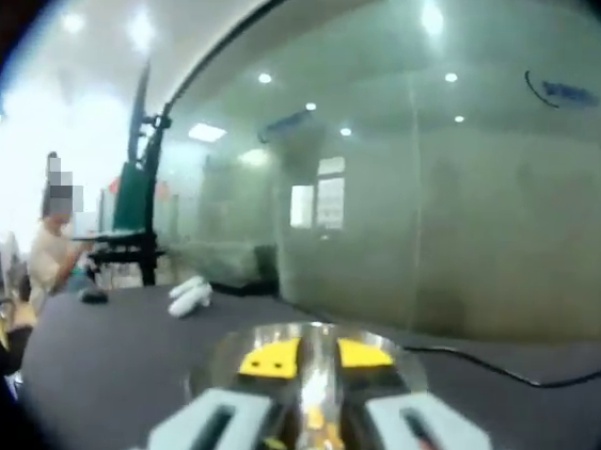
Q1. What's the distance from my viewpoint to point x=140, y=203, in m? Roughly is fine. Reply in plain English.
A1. From the viewpoint of this photo, point x=140, y=203 is 0.74 m away.

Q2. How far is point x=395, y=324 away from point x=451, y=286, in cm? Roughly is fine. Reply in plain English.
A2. The actual distance between point x=395, y=324 and point x=451, y=286 is close to 16 cm.

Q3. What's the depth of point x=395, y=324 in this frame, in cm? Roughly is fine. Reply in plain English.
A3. In this image, the depth of point x=395, y=324 is roughly 44 cm.

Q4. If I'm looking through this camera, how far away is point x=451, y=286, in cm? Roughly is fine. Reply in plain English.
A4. The range from the camera to point x=451, y=286 is 36 cm.

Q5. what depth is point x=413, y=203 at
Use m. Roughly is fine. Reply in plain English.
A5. The distance from the camera to point x=413, y=203 is 0.42 m.

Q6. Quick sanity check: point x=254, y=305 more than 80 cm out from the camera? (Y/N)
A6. N

